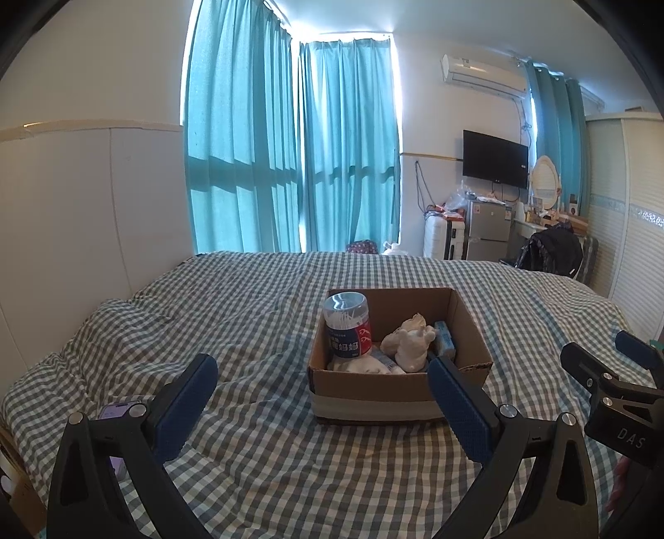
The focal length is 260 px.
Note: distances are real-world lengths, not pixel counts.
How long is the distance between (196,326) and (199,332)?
2.0 centimetres

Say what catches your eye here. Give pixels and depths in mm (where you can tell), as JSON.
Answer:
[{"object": "upright cotton-swab jar", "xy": [347, 324], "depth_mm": 335}, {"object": "white plush toy", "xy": [409, 344], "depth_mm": 345}, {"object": "open cardboard box", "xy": [374, 386], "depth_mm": 256}, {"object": "purple phone", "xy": [118, 411]}, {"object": "blue packet", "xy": [445, 338], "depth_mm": 364}]

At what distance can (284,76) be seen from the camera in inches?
60.85

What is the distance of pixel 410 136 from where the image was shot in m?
1.91

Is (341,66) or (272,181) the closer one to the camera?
(272,181)

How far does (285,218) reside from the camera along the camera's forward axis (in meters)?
1.91

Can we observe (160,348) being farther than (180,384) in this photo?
Yes

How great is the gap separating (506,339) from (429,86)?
7.755 feet

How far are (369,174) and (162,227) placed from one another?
2.00 metres

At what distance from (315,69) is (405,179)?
4.741 feet

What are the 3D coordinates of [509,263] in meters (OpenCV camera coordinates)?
(1.276, -0.140, 1.399)

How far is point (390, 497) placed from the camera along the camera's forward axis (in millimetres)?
187

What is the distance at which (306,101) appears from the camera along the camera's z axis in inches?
77.00

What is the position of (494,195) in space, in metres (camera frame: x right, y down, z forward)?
(1.593, -0.821, 1.874)

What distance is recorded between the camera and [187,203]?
808 millimetres

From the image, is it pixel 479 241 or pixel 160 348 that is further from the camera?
pixel 479 241

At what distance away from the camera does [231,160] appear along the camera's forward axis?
44.11 inches

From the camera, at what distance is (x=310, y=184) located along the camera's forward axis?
7.488 ft
